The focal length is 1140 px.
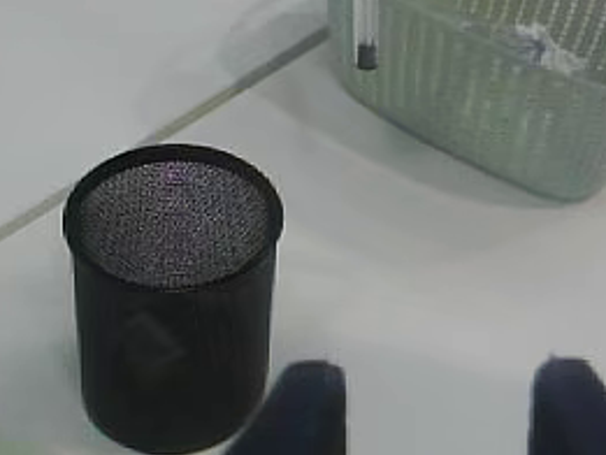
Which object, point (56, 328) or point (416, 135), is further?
point (416, 135)

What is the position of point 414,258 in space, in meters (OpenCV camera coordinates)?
(0.058, 0.016, 0.590)

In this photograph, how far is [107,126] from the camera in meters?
0.649

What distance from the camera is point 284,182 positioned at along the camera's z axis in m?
0.627

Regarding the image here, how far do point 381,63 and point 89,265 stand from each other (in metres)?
0.260

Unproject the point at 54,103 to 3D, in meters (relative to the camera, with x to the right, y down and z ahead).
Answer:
(-0.139, -0.071, 0.660)

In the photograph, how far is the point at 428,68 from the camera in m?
0.612

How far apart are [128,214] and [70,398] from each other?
0.290 ft

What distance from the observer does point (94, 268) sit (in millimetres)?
433

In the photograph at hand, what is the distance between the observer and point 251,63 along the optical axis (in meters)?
0.703

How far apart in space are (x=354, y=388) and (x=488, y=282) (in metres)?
0.100

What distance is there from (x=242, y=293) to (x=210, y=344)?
0.026 metres

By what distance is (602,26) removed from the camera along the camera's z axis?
69.0cm

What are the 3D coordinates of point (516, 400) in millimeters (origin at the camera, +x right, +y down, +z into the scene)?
(99, 80, 529)

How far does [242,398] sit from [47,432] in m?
0.082

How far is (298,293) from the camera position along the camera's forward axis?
0.567 metres

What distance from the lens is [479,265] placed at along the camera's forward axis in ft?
1.938

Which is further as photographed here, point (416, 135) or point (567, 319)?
point (416, 135)

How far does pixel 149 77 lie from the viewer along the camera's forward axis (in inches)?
26.90

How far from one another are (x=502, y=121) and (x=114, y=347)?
24.9 centimetres
